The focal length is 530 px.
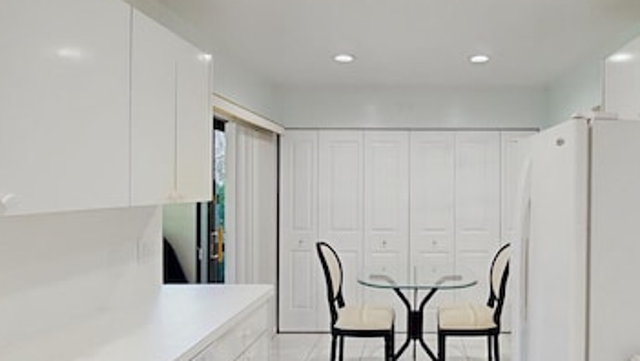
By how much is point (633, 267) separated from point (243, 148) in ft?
11.1

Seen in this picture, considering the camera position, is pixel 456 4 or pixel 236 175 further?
pixel 236 175

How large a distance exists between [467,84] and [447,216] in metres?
1.27

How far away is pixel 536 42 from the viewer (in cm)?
326

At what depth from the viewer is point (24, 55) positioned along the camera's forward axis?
156 cm

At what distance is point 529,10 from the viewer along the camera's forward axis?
2662 millimetres

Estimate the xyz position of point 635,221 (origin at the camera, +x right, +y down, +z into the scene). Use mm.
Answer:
(1063, 139, 1632)

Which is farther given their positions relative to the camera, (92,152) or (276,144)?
(276,144)

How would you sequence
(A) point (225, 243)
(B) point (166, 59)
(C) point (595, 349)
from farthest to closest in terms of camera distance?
(A) point (225, 243), (B) point (166, 59), (C) point (595, 349)

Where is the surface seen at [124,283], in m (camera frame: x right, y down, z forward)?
(-0.85, 0.46, 2.58)

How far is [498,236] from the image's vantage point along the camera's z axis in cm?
489

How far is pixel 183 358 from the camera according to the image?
71.8 inches

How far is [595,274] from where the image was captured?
165 centimetres

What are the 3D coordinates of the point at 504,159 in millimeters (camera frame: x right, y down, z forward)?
(1787, -203, 4902)

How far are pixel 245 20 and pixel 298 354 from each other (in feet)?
9.20

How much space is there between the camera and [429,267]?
16.0 ft

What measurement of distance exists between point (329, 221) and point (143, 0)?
2872 millimetres

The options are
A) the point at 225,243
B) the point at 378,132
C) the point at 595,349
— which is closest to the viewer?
the point at 595,349

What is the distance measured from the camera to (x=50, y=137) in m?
1.66

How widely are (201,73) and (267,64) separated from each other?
66.6 inches

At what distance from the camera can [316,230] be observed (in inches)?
205

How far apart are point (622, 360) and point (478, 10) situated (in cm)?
187
